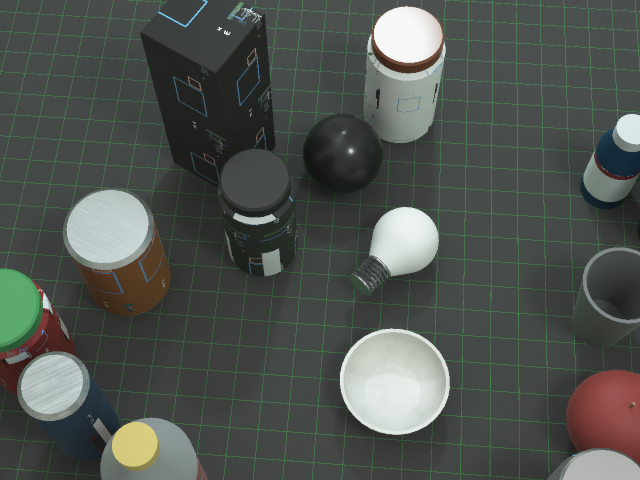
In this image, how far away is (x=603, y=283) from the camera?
894mm

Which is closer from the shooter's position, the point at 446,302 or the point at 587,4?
the point at 446,302

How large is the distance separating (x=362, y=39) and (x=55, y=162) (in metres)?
0.329

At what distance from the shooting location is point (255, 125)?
2.999 feet

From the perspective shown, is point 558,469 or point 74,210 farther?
point 74,210

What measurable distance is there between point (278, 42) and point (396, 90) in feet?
0.618

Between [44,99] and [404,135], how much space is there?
356mm

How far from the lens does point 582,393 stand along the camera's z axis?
32.51 inches

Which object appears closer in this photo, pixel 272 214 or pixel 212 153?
pixel 272 214

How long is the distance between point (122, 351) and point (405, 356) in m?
0.247

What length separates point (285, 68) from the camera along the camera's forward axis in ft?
3.379

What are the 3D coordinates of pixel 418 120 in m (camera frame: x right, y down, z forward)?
(0.091, -0.111, 0.956)

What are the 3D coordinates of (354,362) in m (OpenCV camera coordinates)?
(0.029, 0.104, 0.877)

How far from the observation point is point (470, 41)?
41.08 inches

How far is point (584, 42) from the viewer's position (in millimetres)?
1043

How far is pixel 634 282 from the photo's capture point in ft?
2.867

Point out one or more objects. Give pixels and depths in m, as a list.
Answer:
- bottle [613, 165]: 0.895 m
- bowl [394, 381]: 0.886 m

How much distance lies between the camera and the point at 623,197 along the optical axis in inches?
37.28
